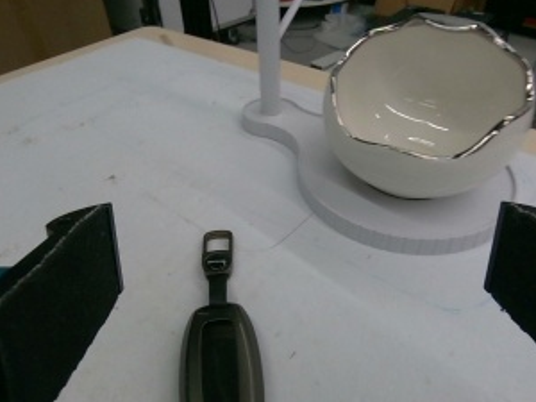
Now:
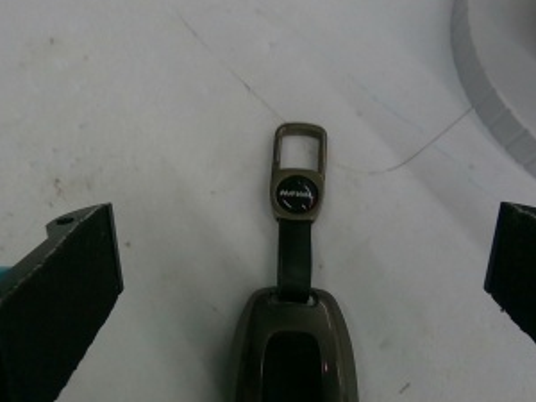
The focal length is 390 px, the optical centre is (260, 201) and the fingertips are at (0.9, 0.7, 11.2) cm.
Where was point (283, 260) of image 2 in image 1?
[211, 294]
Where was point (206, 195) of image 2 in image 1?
[165, 276]
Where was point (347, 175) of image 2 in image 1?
[247, 253]
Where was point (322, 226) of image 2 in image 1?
[234, 278]
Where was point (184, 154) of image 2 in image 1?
[151, 257]
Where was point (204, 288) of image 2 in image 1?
[165, 322]
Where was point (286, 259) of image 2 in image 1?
[212, 292]
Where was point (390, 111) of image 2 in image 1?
[268, 220]
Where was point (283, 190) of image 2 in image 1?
[209, 260]
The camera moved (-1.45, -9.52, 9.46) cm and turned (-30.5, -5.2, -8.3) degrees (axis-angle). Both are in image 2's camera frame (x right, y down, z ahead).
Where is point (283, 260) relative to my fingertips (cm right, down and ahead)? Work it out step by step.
Match in image 1: (211, 294)
Lens distortion: small
Without the rotation = (211, 294) rotated by (30.5, 5.2, 8.3) degrees = (249, 76)
Shift in y = 76 − 260 = -184 px
Pixels from centre = 76 − 201 = -125 px
Depth = (focal length × move down − pixels from centre × move ahead) ÷ shift = (390 × (-9.52) − (-125) × 9.46) ÷ (-184) = (-3712.8 − (-1182.5)) ÷ (-184) = -2530.3 ÷ (-184) = 13.8 cm
Right of the camera = (x − centre x) × depth ÷ focal length = (283 − 260) × 13.8 ÷ 390 = 0.8 cm
Down from the camera = (y − centre y) × depth ÷ focal length = (260 − 201) × 13.8 ÷ 390 = 2.1 cm
Offset = (right, down, depth) − fingertips = (0.8, 2.1, 13.8) − (0.9, 0.7, 11.2) = (-0.1, 1.4, 2.6) cm
Between the fingers? no
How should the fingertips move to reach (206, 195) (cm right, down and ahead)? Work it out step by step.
Match in image 1: (165, 276)
Lens distortion: small
Without the rotation = (165, 276) rotated by (30.5, 5.2, 8.3) degrees = (204, 50)
Shift in y = 50 − 195 = -145 px
Pixels from centre = 50 − 201 = -151 px
Depth = (focal length × move down − pixels from centre × move ahead) ÷ shift = (390 × (-9.52) − (-151) × 9.46) ÷ (-145) = (-3712.8 − (-1428.46)) ÷ (-145) = -2284.34 ÷ (-145) = 15.8 cm
Right of the camera = (x − centre x) × depth ÷ focal length = (206 − 260) × 15.8 ÷ 390 = -2.2 cm
Down from the camera = (y − centre y) × depth ÷ focal length = (195 − 201) × 15.8 ÷ 390 = -0.2 cm
Offset = (right, down, depth) − fingertips = (-2.2, -0.2, 15.8) − (0.9, 0.7, 11.2) = (-3.1, -0.9, 4.6) cm
Between the fingers? no
